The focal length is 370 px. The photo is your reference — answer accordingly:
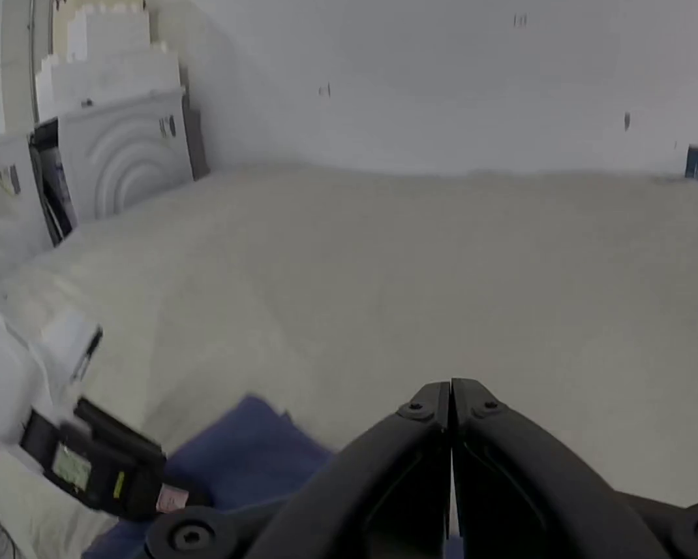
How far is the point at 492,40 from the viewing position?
2.806ft

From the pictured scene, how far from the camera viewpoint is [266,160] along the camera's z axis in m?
1.399

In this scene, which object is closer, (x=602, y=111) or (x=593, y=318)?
(x=593, y=318)

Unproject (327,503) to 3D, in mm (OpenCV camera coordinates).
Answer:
(-7, 42, 64)

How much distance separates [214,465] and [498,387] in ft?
0.901

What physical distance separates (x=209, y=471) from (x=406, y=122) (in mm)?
1079

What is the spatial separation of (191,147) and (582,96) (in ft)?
5.152

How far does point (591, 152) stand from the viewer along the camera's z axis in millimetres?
885

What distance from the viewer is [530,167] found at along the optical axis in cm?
99.3

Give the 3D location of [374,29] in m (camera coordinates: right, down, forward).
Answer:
(0.036, -0.772, 0.986)

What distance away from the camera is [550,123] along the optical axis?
2.959 ft

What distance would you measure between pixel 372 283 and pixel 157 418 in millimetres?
335

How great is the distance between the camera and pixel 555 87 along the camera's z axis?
843 millimetres

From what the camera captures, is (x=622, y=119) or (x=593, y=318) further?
(x=622, y=119)

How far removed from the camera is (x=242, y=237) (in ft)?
2.432

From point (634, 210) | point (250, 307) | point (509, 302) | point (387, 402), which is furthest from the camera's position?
point (634, 210)

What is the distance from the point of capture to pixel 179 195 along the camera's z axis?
1.077m

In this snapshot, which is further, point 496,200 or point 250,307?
point 496,200

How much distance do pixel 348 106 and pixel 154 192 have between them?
0.784 metres

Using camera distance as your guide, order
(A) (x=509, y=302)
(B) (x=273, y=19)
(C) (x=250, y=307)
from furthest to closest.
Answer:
(B) (x=273, y=19) > (C) (x=250, y=307) > (A) (x=509, y=302)

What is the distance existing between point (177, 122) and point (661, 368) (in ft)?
5.227

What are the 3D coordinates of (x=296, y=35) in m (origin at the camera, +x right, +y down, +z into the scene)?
(-0.231, -0.814, 1.103)

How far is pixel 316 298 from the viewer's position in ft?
1.721
